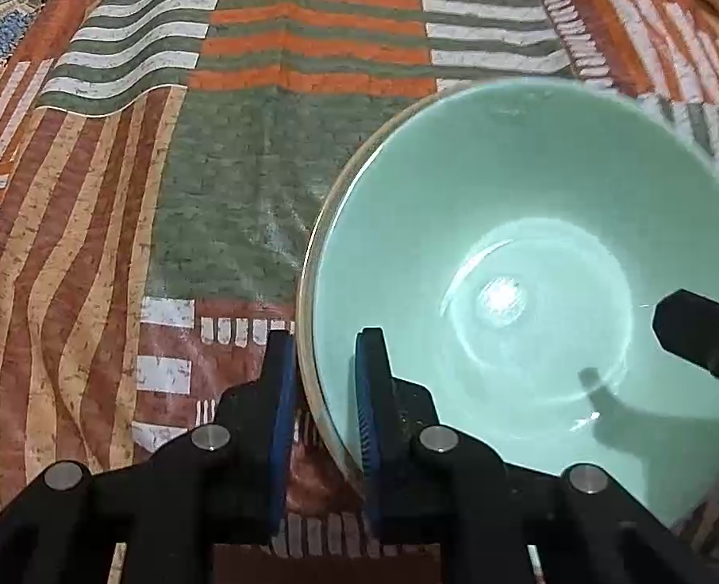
measured depth of the mint-green bowl at (531, 263) = 0.161 m
pixel (361, 351) depth value = 0.111 m
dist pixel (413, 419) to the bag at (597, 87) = can't see any bag
estimated depth of pixel (612, 15) = 0.218 m
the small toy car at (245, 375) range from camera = not in frame
pixel of the striped patchwork cloth = (317, 25)
